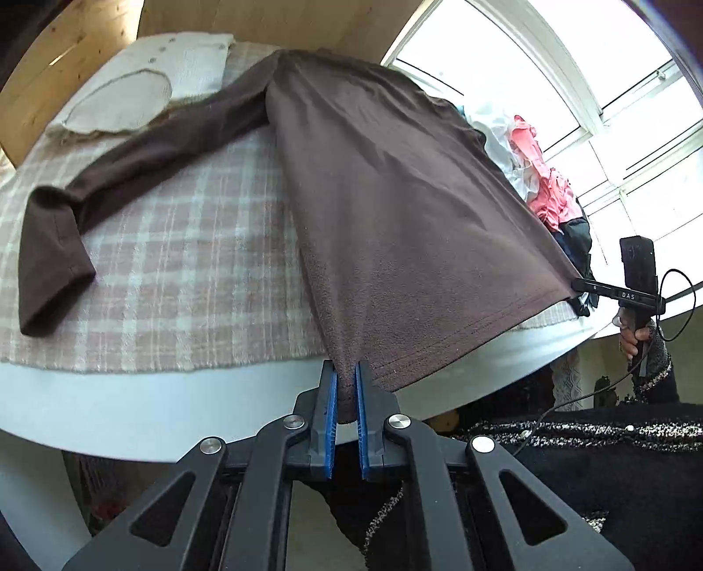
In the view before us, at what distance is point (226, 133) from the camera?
230 mm

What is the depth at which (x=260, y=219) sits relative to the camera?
22.5 centimetres

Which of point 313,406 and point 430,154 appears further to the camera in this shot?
point 430,154

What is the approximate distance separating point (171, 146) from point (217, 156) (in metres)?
0.051

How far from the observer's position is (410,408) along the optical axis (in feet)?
0.721

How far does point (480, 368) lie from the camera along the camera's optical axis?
0.279 meters

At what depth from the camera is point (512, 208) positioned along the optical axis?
12.04 inches

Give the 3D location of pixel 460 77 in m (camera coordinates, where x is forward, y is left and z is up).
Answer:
(0.579, -0.348, 0.683)

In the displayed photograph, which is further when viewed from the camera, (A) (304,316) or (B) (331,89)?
(B) (331,89)

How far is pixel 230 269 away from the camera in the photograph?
0.644 feet

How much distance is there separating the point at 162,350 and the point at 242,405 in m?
0.070

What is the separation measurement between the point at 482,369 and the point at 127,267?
366 millimetres

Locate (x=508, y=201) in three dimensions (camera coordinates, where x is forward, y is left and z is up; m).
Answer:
(0.309, -0.220, 0.131)

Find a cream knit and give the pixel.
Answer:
(144,79)

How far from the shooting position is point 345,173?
0.214m

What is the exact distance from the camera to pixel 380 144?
0.251m

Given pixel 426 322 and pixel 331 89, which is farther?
pixel 331 89

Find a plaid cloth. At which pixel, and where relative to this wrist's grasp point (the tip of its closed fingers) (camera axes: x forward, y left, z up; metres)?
(175,272), offset (0.043, 0.131, 0.052)

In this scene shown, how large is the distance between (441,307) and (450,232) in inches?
2.97
